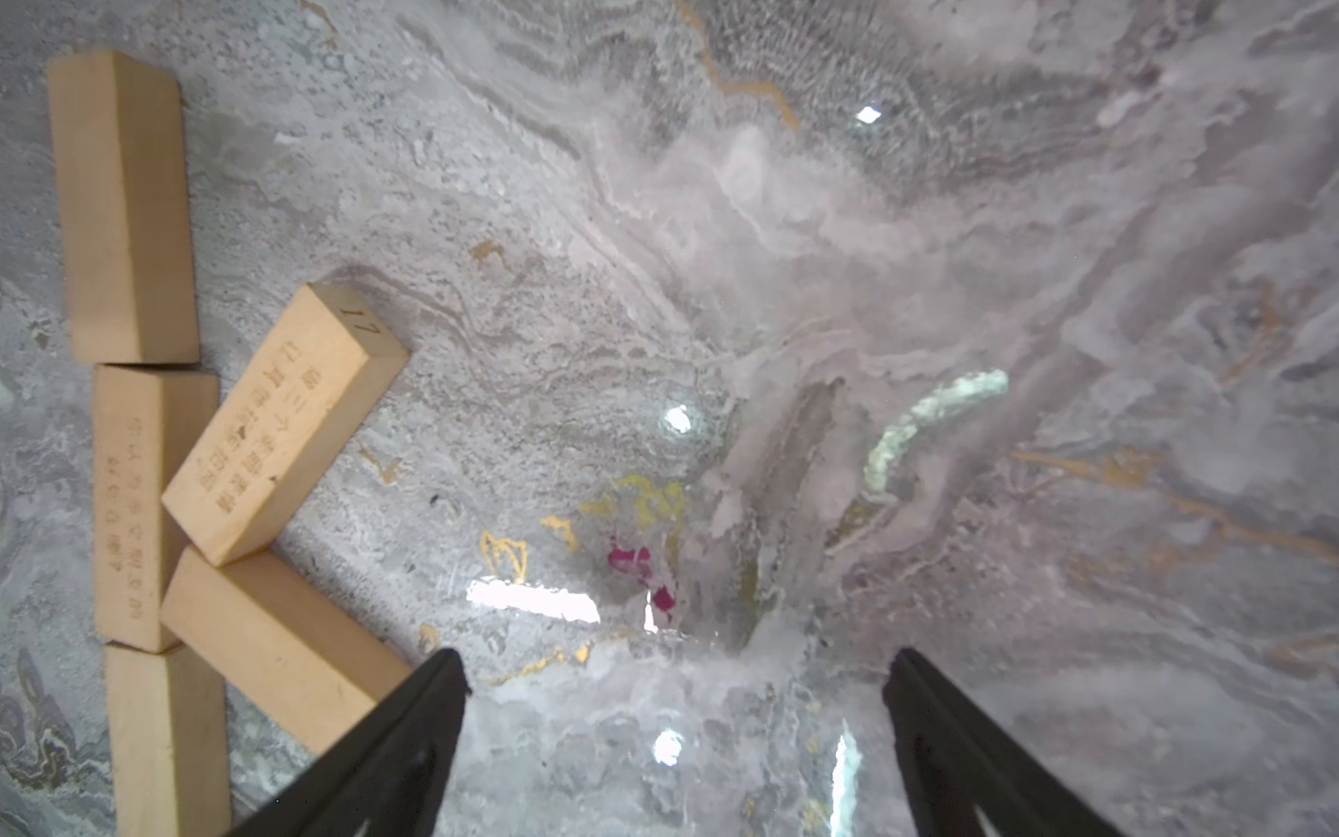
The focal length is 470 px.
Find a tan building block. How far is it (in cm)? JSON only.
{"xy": [328, 361], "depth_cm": 11.5}
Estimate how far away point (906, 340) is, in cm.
10.2
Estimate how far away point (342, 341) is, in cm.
11.3
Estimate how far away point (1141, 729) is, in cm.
9.9
